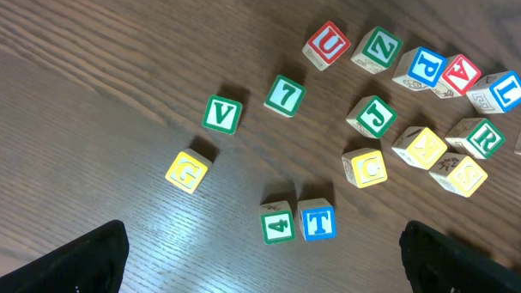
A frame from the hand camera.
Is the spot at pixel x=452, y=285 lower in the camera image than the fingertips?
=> Yes.
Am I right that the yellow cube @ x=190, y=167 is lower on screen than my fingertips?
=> No.
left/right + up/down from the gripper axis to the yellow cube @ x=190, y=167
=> To line the gripper up with the yellow cube @ x=190, y=167 in its own frame, it should move 66 millimetres to the left and 64 millimetres down.
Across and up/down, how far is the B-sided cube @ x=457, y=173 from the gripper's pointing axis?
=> It's 188 millimetres to the right and 74 millimetres down.
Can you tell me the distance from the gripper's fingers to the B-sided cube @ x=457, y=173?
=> My estimate: 253 millimetres.
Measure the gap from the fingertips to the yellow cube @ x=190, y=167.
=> approx 174 millimetres
